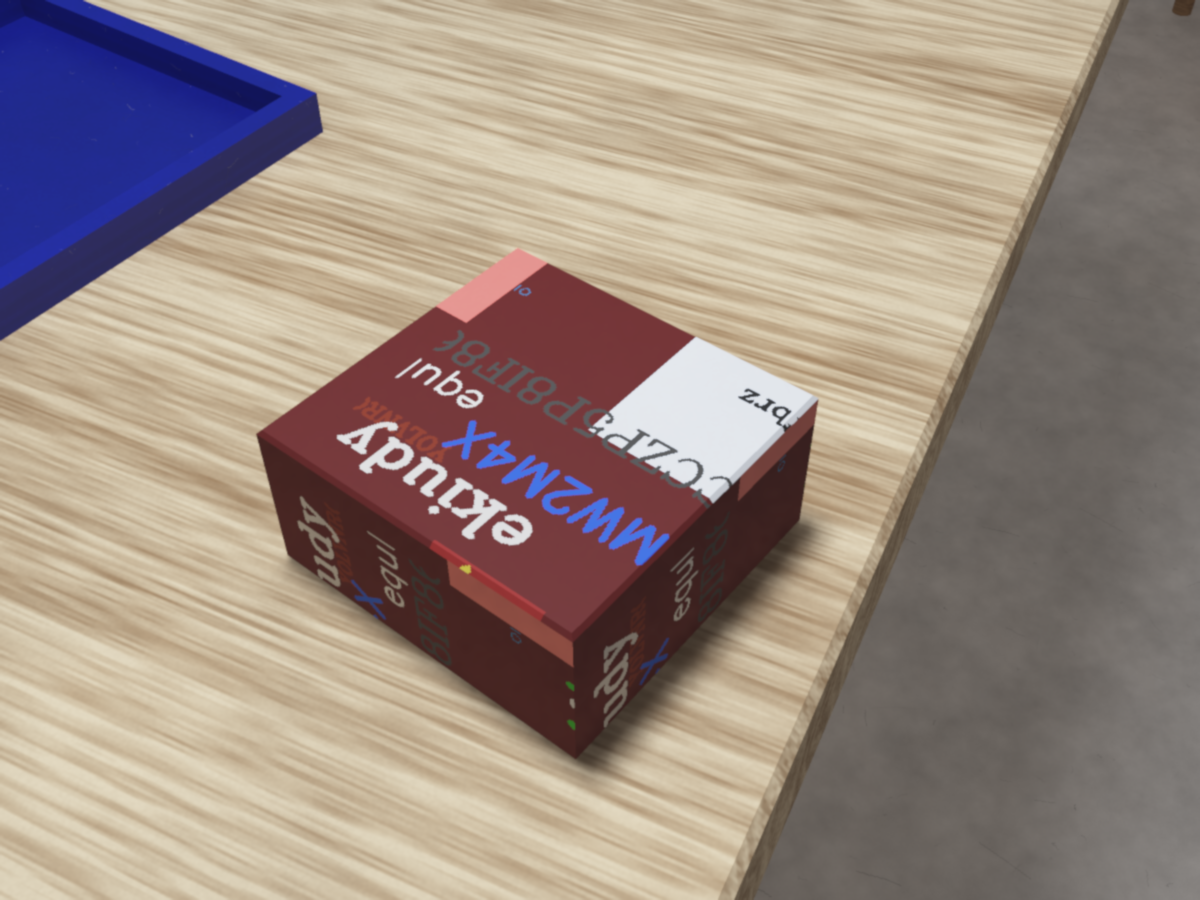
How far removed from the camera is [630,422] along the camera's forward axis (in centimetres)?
22.2

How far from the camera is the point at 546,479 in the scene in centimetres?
21.2

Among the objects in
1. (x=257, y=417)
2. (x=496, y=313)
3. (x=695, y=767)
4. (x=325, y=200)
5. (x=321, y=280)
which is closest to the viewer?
(x=695, y=767)

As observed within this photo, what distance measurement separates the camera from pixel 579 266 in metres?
0.305

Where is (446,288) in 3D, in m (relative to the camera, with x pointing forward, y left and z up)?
(0.300, 0.035, 0.037)

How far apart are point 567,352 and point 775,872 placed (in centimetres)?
86.8

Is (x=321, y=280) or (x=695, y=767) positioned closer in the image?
(x=695, y=767)

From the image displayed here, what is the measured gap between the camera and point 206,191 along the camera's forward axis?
32.0 cm

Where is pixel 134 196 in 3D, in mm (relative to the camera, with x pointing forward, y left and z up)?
(306, 107, 58)

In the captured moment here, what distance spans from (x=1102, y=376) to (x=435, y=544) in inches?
52.91

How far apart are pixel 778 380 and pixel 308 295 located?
0.396 ft

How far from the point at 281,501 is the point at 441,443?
0.109 ft

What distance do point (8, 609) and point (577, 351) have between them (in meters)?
0.111

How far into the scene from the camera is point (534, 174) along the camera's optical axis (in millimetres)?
332

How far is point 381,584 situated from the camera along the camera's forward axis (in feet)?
0.732

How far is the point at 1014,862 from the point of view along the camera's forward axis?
3.361ft

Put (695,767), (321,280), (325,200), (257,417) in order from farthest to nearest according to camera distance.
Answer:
(325,200) → (321,280) → (257,417) → (695,767)

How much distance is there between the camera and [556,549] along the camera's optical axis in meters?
0.202

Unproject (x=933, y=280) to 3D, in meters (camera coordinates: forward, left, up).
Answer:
(0.302, -0.076, 0.039)

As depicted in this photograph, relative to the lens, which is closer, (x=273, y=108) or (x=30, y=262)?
(x=30, y=262)

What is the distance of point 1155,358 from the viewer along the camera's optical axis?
56.69 inches

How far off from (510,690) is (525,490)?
0.033m
